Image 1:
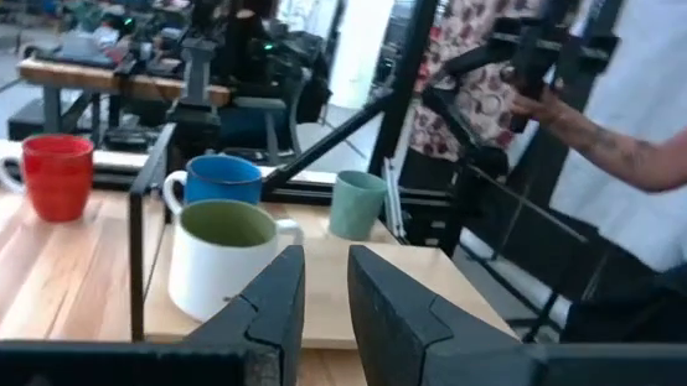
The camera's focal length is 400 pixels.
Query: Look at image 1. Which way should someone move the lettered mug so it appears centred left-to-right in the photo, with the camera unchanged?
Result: right
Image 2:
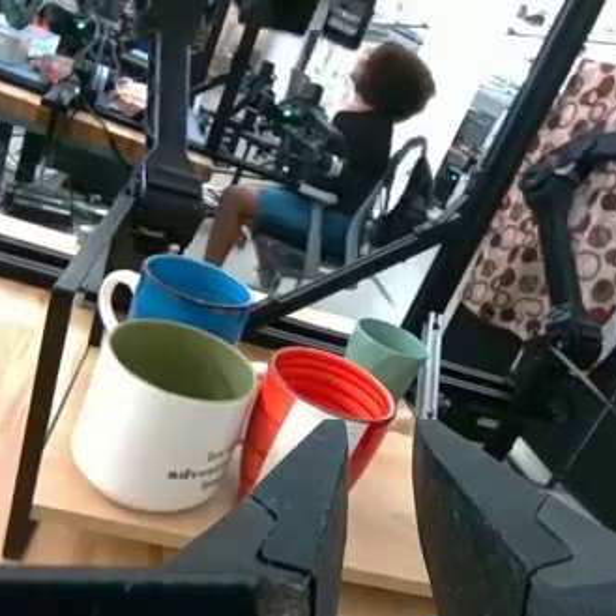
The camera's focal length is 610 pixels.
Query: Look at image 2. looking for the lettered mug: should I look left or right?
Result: left
